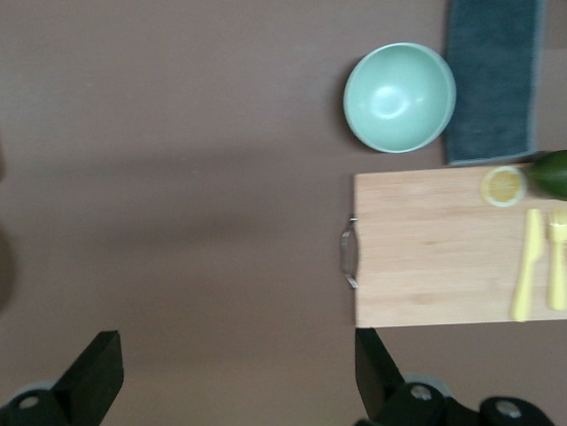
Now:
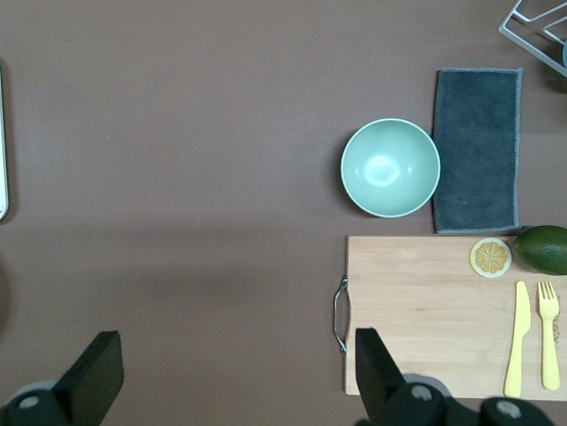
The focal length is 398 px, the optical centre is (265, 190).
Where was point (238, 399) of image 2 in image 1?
[252, 339]
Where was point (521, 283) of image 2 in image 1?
[534, 211]
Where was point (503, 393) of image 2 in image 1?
[510, 318]
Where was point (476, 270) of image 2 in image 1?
[488, 200]
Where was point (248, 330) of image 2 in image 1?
[257, 274]
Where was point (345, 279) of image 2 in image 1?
[352, 218]
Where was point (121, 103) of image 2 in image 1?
[98, 45]
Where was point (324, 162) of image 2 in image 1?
[326, 97]
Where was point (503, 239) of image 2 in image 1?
[518, 167]
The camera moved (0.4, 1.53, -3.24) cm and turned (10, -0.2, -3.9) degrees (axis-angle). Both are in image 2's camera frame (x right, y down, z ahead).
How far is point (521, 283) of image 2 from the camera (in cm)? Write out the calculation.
In image 1: (534, 211)
Lens distortion: small
With the camera's turn undone = (534, 211) rotated by (-10, 0.2, 3.9) degrees = (539, 301)
Parallax in x = 539 - 521 = 18 px
Pixels from centre = 539 - 265 = 274 px
Depth = (focal length * move right - pixels from centre * move ahead) / parallax = (398 * 0.4 - 274 * (-3.24)) / 18 = (159.2 - (-887.76)) / 18 = 1046.96 / 18 = 58.2 cm
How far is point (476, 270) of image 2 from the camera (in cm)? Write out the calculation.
In image 1: (488, 200)
Lens distortion: small
With the camera's turn undone = (488, 200) rotated by (-10, 0.2, 3.9) degrees = (491, 286)
Parallax in y = 286 - 270 = 16 px
Pixels from centre = 286 - 190 = 96 px
Depth = (focal length * move down - pixels from centre * move ahead) / parallax = (398 * 1.53 - 96 * (-3.24)) / 16 = (608.94 - (-311.04)) / 16 = 919.98 / 16 = 57.5 cm
